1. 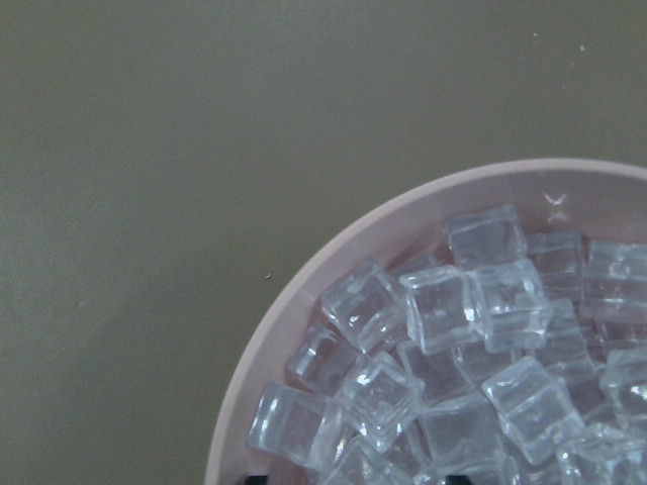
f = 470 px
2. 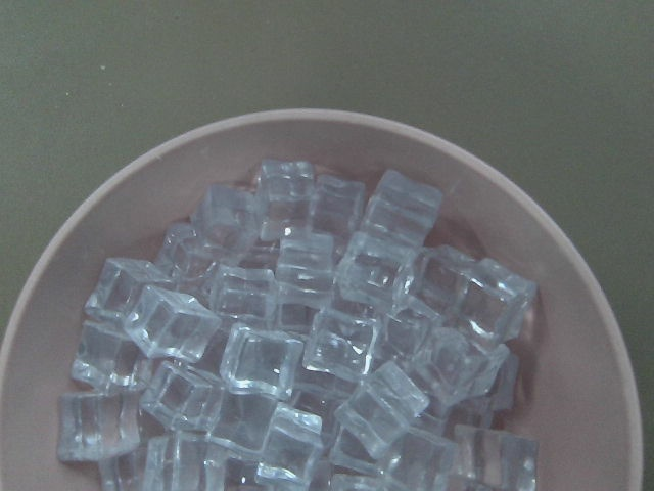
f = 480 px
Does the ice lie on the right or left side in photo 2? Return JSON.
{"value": "left"}
